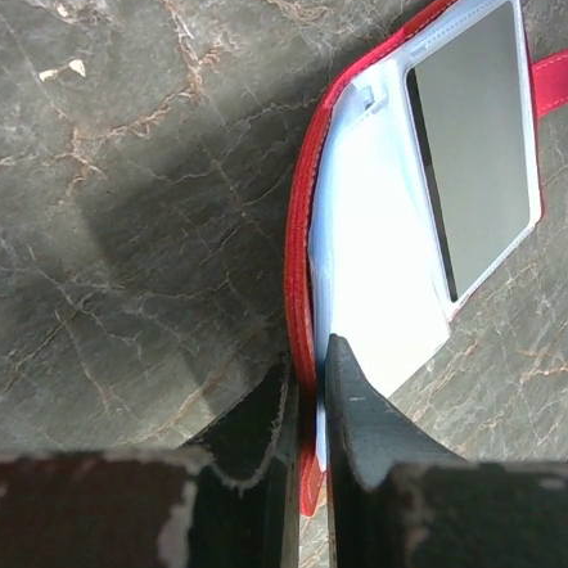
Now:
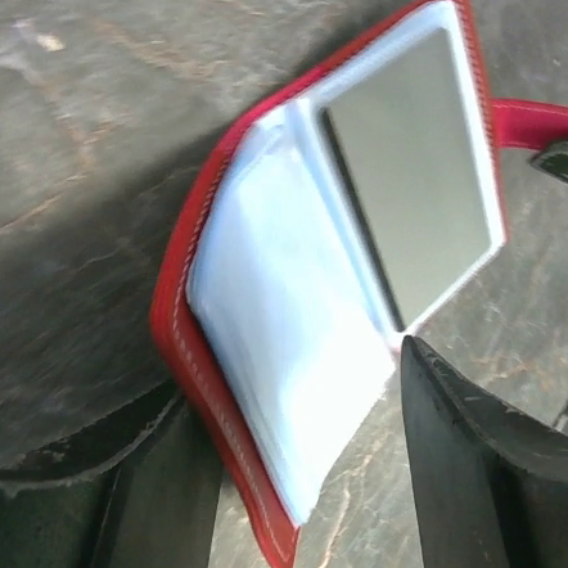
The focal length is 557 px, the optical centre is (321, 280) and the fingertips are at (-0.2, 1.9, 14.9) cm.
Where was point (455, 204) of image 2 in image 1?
[504, 173]
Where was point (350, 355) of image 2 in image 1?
[411, 310]
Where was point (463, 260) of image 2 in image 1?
[508, 231]
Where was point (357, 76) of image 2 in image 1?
[439, 41]
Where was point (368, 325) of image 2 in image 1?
[427, 288]
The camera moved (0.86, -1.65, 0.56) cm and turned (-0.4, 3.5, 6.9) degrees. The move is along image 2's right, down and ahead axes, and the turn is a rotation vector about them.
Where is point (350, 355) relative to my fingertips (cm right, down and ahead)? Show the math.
Same point in image 1: (411, 310)
Lens distortion: small
With the camera's turn undone = (411, 310) rotated by (0.4, -3.5, -6.9) degrees = (379, 297)
Shift in y = 297 − 355 = -58 px
Pixels from centre = 297 − 280 = 17 px
Depth = (focal length × move down − pixels from centre × move ahead) ÷ shift = (557 × (-1.65) − 17 × 0.56) ÷ (-58) = (-919.05 − 9.52) ÷ (-58) = -928.57 ÷ (-58) = 16.0 cm
Right of the camera = (x − centre x) × depth ÷ focal length = (350 − 321) × 16.0 ÷ 557 = 0.8 cm
Down from the camera = (y − centre y) × depth ÷ focal length = (355 − 280) × 16.0 ÷ 557 = 2.2 cm
From the fingertips = (right, down, depth) − fingertips = (0.8, 2.2, 16.0) − (-0.2, 1.9, 14.9) = (1.0, 0.3, 1.1) cm
Between the fingers? maybe
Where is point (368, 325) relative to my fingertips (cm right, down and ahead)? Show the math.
Same point in image 1: (427, 288)
Lens distortion: small
With the camera's turn undone = (427, 288) rotated by (0.4, -3.5, -6.9) degrees = (392, 273)
Shift in y = 273 − 325 = -52 px
Pixels from centre = 273 − 280 = -7 px
Depth = (focal length × move down − pixels from centre × move ahead) ÷ shift = (557 × (-1.65) − (-7) × 0.56) ÷ (-52) = (-919.05 − (-3.92)) ÷ (-52) = -915.13 ÷ (-52) = 17.6 cm
Right of the camera = (x − centre x) × depth ÷ focal length = (368 − 321) × 17.6 ÷ 557 = 1.5 cm
Down from the camera = (y − centre y) × depth ÷ focal length = (325 − 280) × 17.6 ÷ 557 = 1.4 cm
From the fingertips = (right, down, depth) − fingertips = (1.5, 1.4, 17.6) − (-0.2, 1.9, 14.9) = (1.7, -0.5, 2.7) cm
Between the fingers? no
